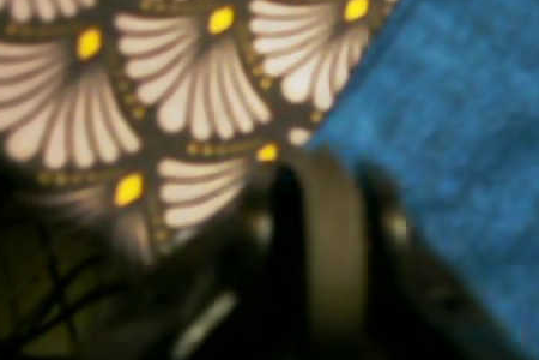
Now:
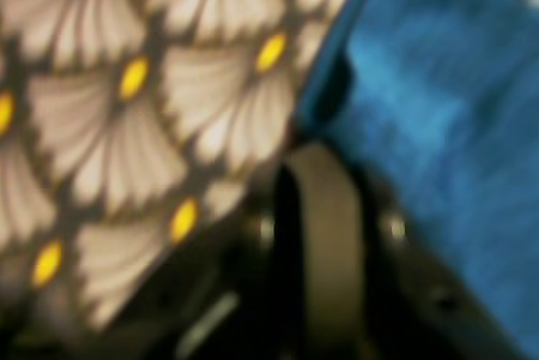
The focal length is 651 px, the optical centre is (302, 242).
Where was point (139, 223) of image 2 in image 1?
[221, 160]
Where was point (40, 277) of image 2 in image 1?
[121, 201]
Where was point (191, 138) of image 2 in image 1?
[275, 81]
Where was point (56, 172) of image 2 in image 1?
[141, 102]
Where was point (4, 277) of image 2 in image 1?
[85, 197]
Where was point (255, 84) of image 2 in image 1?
[341, 34]
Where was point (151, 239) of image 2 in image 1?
[232, 177]
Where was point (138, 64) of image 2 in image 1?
[226, 7]
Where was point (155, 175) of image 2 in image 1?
[239, 114]
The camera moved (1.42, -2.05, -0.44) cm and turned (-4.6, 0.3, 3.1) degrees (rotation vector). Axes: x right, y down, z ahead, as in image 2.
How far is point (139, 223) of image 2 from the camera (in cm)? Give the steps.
Same point in image 1: (221, 160)
Lens distortion: small
Without the rotation = (221, 160) rotated by (4.6, -0.3, -3.1) degrees = (211, 111)
Disparity in y = 111 - 223 = -112 px
Pixels from centre = 111 - 242 = -131 px
Depth = (focal length * move down - pixels from centre * move ahead) / disparity = (651 * (-2.05) - (-131) * (-0.44)) / (-112) = (-1334.55 - 57.64) / (-112) = -1392.19 / (-112) = 12.4 cm
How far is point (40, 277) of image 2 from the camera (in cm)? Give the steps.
Same point in image 1: (121, 201)
Lens distortion: small
Without the rotation = (121, 201) rotated by (4.6, -0.3, -3.1) degrees = (113, 158)
Disparity in y = 158 - 277 = -119 px
Pixels from centre = 158 - 242 = -84 px
Depth = (focal length * move down - pixels from centre * move ahead) / disparity = (651 * (-2.05) - (-84) * (-0.44)) / (-119) = (-1334.55 - 36.96) / (-119) = -1371.51 / (-119) = 11.5 cm
